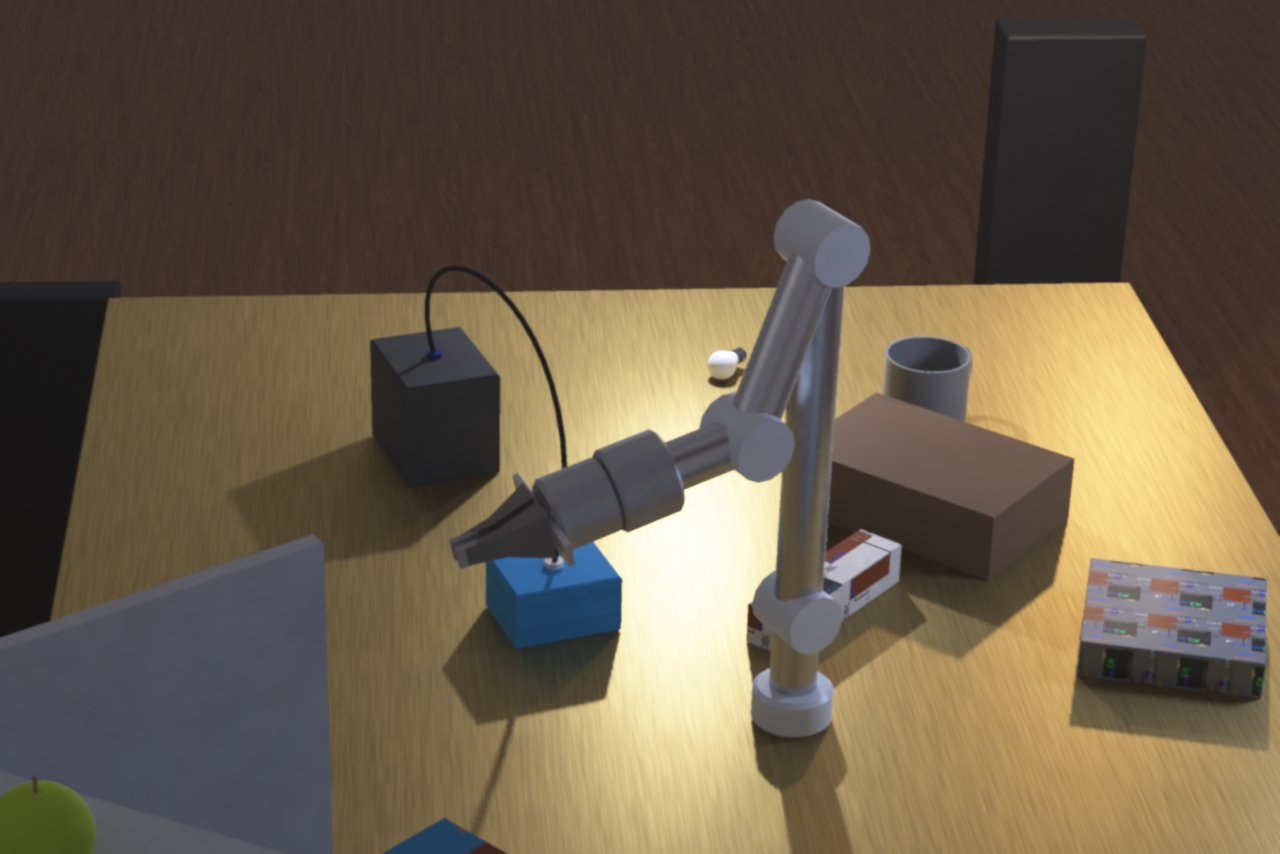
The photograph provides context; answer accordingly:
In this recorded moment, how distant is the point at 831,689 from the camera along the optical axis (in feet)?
8.071

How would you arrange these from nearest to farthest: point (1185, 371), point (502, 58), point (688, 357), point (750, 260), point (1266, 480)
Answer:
point (688, 357) < point (1266, 480) < point (1185, 371) < point (750, 260) < point (502, 58)

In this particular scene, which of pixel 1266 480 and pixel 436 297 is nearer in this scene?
pixel 436 297

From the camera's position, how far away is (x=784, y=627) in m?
2.400

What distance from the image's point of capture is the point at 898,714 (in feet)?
8.161

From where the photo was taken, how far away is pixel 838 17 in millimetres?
6741

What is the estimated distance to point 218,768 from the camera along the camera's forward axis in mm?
1914

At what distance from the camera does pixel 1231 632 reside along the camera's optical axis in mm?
2554

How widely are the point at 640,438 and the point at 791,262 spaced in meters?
0.186

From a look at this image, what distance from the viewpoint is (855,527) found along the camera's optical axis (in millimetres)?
2774

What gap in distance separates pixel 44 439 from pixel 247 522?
1024 mm

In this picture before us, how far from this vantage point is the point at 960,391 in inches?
114.96

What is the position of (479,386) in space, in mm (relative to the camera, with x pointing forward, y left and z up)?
(2815, 158, 40)

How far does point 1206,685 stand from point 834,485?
1.415ft

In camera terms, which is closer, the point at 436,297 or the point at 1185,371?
the point at 436,297

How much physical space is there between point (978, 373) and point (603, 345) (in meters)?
0.410

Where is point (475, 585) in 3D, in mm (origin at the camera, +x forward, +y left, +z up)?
(2668, 153, -148)

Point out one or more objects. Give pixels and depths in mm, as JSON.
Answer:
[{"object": "box", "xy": [1174, 628], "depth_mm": 2558}]
